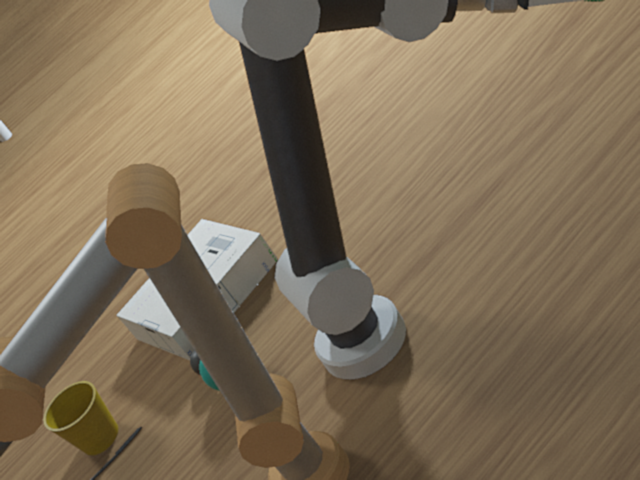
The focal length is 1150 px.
camera-to-point [457, 157] distance (meters)	1.74
range offset point [281, 310] behind point [301, 304] (meters)	0.25
farther from camera (point [300, 2] vs the cup @ [90, 426])	cup @ [90, 426]
point [99, 408]-to-point [22, 116] depth gap (meters)	1.04
range to point [330, 319] (meters)	1.43
